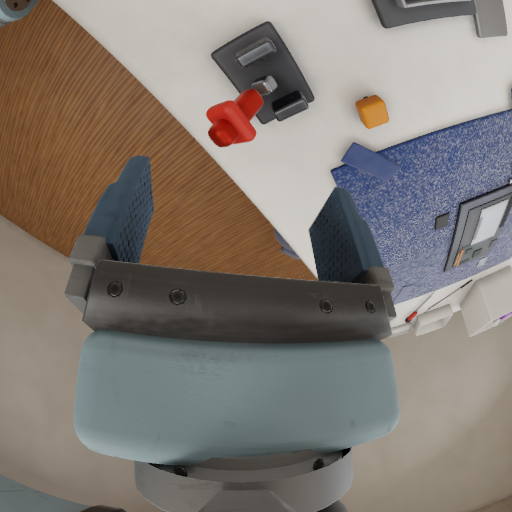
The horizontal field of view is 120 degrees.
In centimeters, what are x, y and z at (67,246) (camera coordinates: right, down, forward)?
(-150.2, -7.6, 154.6)

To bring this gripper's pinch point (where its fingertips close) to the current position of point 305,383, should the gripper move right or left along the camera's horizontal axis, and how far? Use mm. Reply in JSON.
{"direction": "right", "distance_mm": 21}

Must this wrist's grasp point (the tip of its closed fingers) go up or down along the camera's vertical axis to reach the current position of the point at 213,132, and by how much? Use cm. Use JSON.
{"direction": "up", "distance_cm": 4.7}

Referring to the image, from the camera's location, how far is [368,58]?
16.0 centimetres

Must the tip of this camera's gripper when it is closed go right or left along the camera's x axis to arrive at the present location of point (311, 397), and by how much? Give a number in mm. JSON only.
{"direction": "right", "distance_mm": 23}

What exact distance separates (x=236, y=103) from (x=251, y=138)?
0.028 m

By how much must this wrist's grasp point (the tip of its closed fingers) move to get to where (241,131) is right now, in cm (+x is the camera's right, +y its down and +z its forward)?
(-0.1, -5.0, 1.9)

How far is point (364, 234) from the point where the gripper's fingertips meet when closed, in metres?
0.066

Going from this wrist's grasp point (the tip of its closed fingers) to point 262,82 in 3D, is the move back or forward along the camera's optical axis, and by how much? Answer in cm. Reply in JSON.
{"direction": "forward", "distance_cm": 2.6}

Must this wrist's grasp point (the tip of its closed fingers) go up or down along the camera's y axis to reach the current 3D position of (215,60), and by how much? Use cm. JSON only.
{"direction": "up", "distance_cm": 13.4}

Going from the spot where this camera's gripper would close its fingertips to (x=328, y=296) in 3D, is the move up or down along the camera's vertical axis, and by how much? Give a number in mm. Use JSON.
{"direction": "down", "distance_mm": 45}

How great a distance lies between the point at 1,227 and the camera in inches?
44.84

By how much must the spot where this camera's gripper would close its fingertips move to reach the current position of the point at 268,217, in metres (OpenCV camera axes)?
(0.027, -0.024, 0.225)

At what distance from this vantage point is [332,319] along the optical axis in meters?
0.069

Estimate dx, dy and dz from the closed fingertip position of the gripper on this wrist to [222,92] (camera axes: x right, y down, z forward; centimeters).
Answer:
(-2.3, -12.4, 6.9)

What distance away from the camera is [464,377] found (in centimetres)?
124.6

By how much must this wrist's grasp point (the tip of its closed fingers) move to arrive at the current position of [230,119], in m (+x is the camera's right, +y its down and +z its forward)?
(-0.008, -0.055, 0.012)

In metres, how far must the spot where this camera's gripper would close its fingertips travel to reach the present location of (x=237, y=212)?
1.279

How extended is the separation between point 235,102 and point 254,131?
26mm

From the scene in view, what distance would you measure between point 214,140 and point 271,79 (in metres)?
0.072
